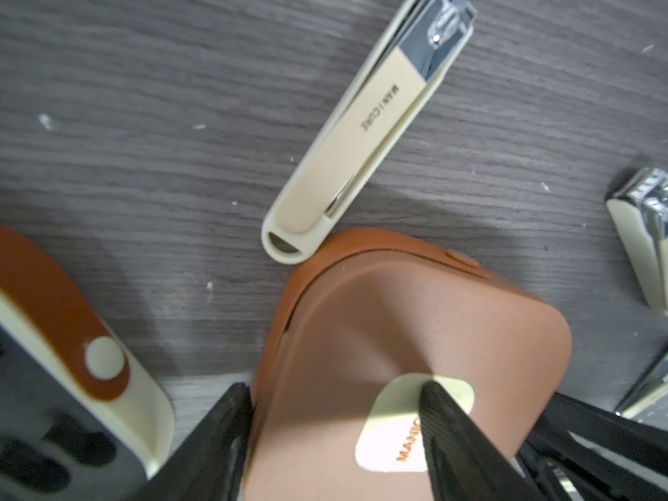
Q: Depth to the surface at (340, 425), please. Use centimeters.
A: 8.4cm
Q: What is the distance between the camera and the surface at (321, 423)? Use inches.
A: 3.2in
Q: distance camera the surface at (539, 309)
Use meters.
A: 0.088m
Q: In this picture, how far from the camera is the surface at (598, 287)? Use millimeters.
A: 136mm
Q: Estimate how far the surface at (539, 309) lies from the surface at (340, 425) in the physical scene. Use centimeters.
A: 6.9cm
